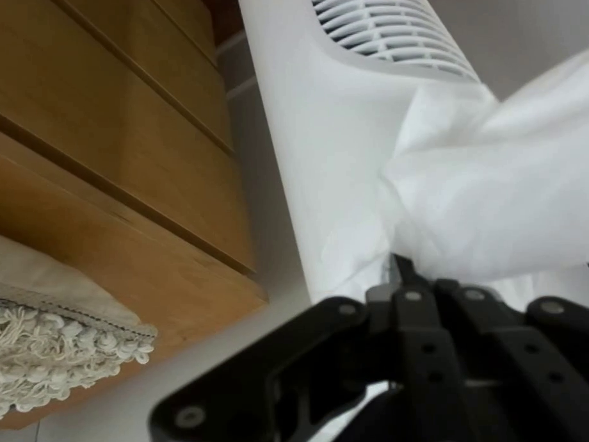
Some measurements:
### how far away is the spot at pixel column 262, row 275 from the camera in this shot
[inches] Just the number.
28.9

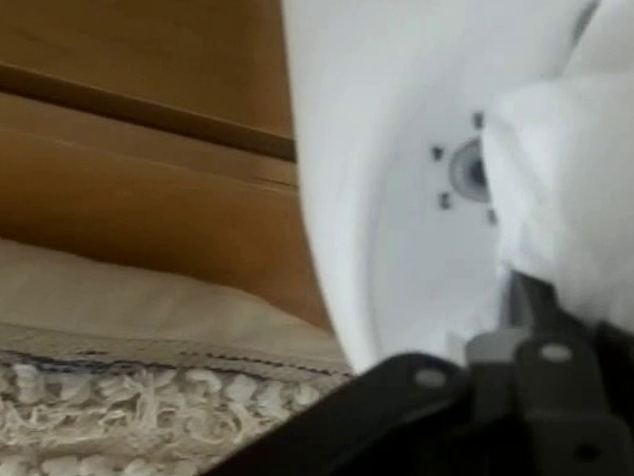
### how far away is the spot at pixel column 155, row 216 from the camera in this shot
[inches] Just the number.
18.3

